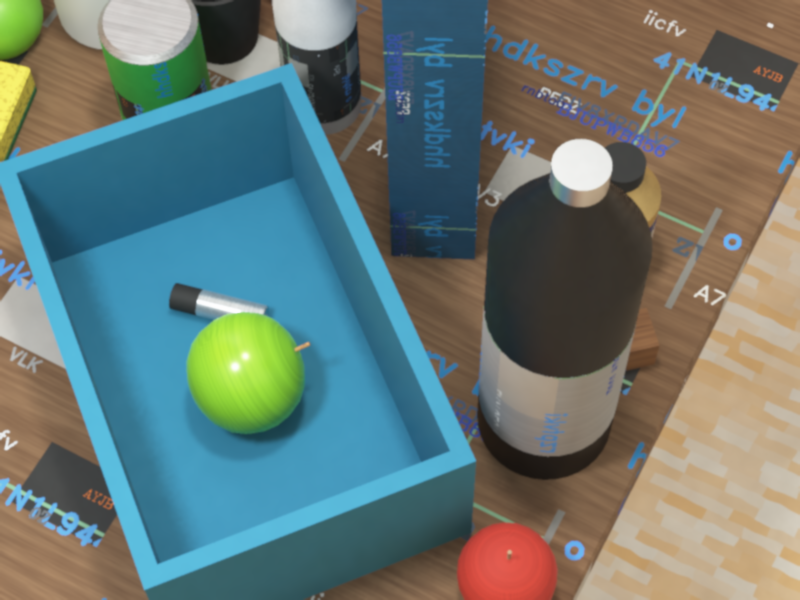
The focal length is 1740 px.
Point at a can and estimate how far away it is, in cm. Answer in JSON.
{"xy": [152, 53], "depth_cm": 112.5}
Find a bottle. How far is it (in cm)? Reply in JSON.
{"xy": [559, 314], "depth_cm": 91.0}
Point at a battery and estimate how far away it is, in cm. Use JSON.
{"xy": [210, 303], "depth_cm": 115.5}
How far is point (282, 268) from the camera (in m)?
1.186
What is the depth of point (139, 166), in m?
1.134
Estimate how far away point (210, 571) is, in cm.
97.6
